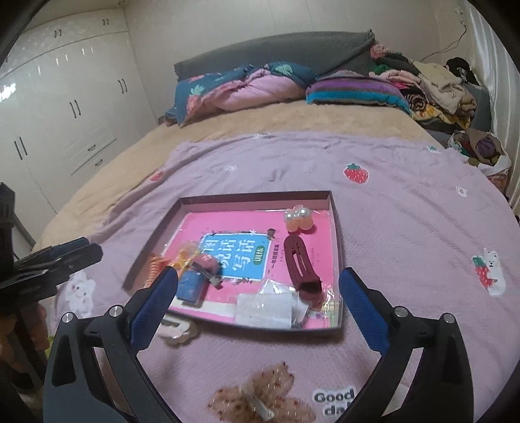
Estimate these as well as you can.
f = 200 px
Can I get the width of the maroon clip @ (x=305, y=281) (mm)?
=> Around 31mm across.
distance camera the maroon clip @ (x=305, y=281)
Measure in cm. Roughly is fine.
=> The maroon clip @ (x=305, y=281) sits about 21cm away.
